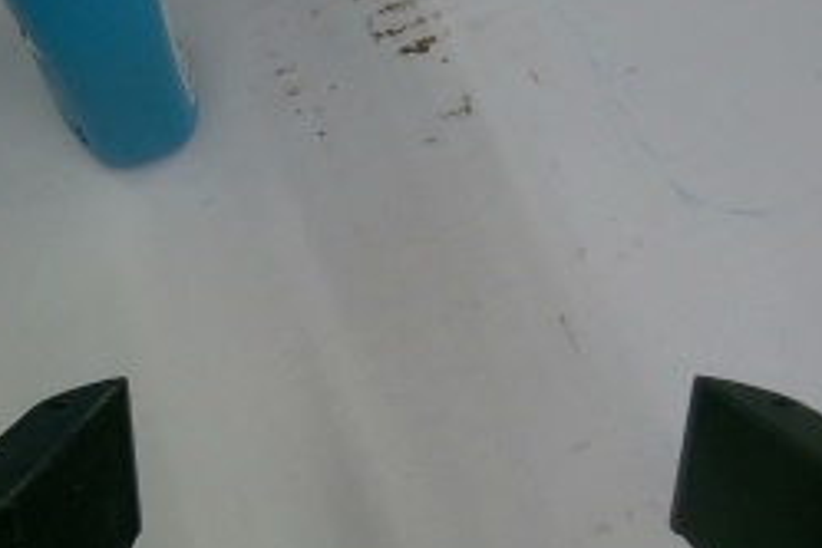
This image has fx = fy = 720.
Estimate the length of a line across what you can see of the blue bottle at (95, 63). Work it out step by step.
True span ≈ 3.9 cm
Edges: (52, 85), (170, 26)
Span in pixels = √((170 − 52)² + (85 − 26)²) = 132 px
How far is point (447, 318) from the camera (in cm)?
25.1
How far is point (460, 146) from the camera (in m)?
0.271
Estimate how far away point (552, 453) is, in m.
0.238
